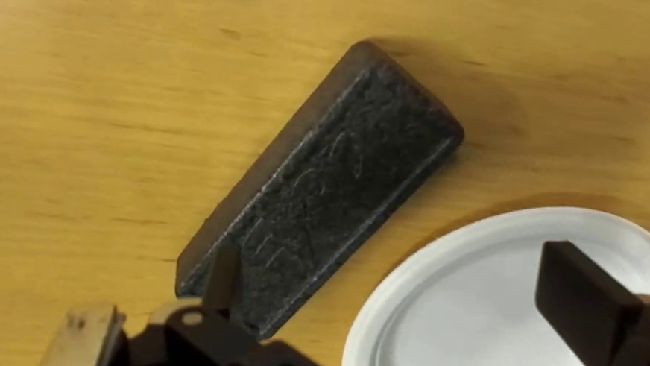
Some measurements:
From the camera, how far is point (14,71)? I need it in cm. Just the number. 20.0
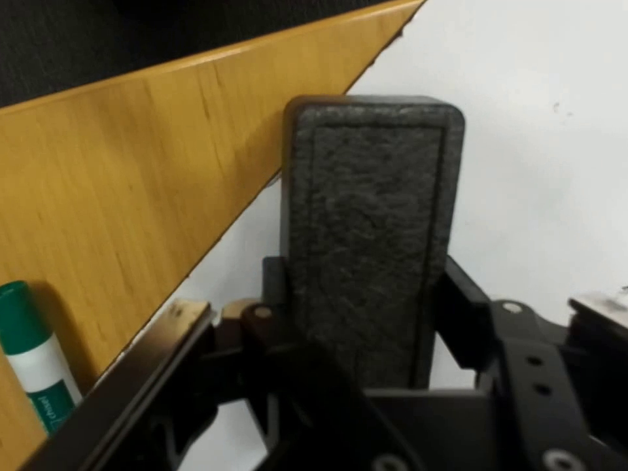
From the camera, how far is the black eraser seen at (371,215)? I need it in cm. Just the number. 14.7
